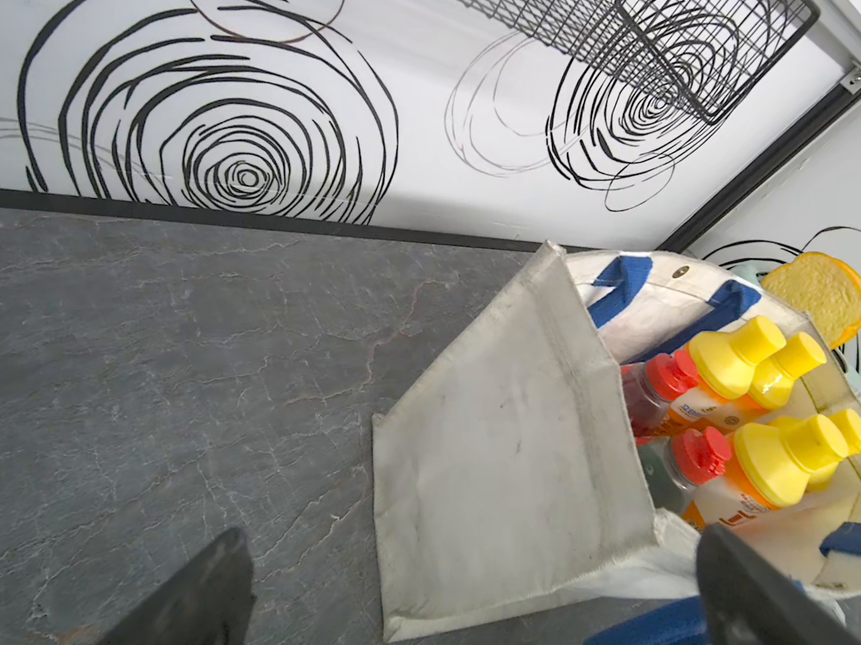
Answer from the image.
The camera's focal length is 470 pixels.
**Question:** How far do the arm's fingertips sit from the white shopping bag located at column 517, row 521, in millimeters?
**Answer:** 170 mm.

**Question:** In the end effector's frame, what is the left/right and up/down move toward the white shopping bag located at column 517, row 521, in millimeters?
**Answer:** 23 mm to the right, 132 mm down.

